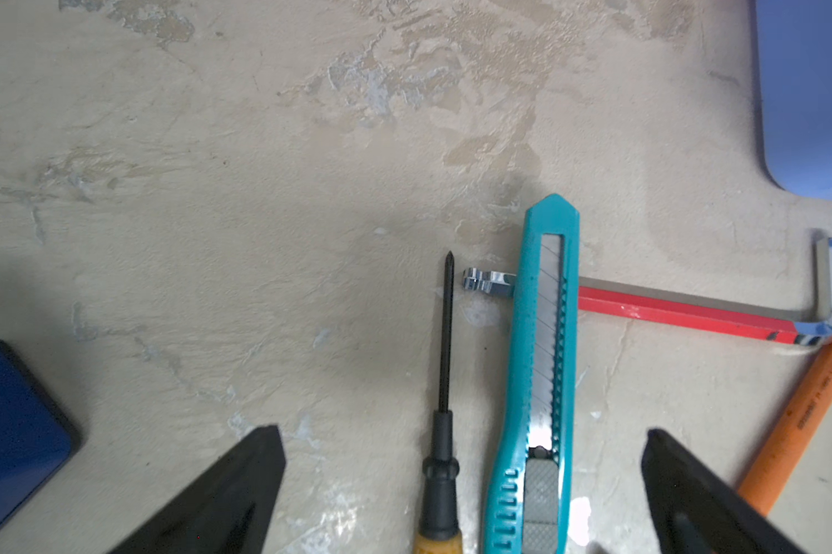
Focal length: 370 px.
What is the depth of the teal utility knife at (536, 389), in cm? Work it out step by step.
Physical span ≈ 2.8 cm
Endpoints: (507, 387), (574, 393)
Span in pixels = sqrt((574 - 507)^2 + (393 - 387)^2) = 67 px
Depth = focal length * physical span / span in pixels = 370 * 2.8 / 67 = 15.5 cm
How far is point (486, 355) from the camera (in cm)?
17.3
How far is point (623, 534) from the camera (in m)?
0.16
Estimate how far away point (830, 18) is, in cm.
15.7
